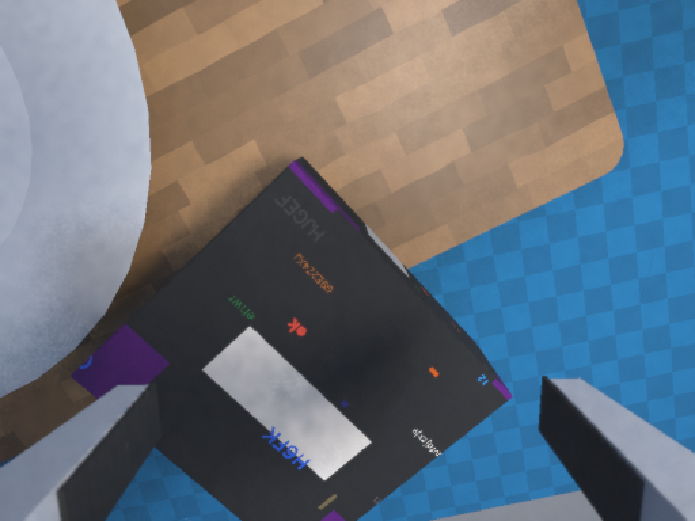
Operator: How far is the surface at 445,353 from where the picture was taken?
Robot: About 18.6 cm from the camera.
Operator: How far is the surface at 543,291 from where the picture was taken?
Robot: About 24.1 cm from the camera.
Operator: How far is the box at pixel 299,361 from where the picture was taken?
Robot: About 18.6 cm from the camera.
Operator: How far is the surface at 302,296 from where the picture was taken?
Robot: About 17.9 cm from the camera.
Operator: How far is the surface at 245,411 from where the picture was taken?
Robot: About 19.0 cm from the camera.
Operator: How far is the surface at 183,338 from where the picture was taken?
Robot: About 18.2 cm from the camera.
